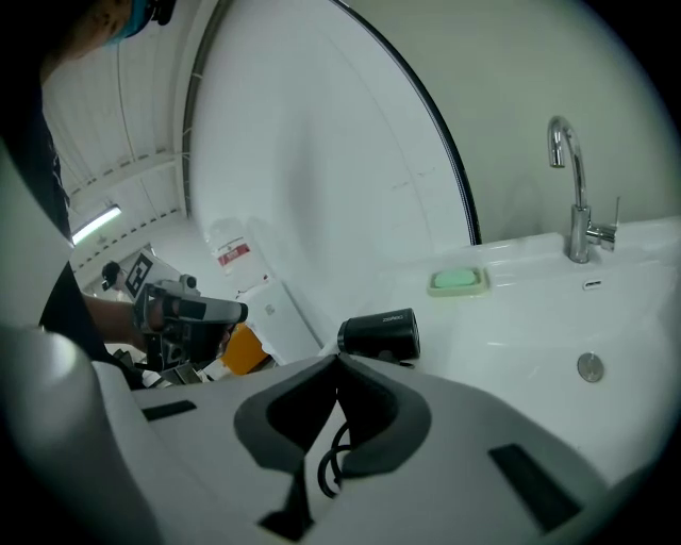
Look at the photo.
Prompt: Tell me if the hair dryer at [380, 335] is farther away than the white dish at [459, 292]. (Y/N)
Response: N

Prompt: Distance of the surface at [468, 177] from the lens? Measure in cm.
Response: Around 34 centimetres.

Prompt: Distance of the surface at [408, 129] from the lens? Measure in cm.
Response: Its depth is about 28 centimetres.

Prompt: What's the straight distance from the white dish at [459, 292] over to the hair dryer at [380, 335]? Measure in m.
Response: The distance is about 0.21 metres.

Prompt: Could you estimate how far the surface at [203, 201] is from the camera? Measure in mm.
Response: Looks like 1480 millimetres.

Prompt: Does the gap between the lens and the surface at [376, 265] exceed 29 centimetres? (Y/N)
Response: Y

